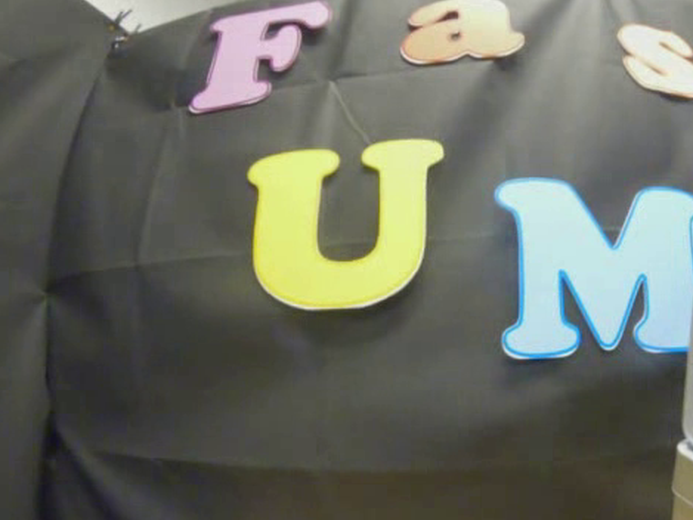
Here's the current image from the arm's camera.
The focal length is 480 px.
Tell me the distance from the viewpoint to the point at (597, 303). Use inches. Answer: 26 inches
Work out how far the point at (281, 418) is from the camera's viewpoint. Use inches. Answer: 30 inches
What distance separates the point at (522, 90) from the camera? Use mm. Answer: 811 millimetres
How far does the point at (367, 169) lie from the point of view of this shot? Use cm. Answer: 82 centimetres
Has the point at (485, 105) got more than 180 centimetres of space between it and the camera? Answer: no
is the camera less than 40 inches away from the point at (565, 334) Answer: yes
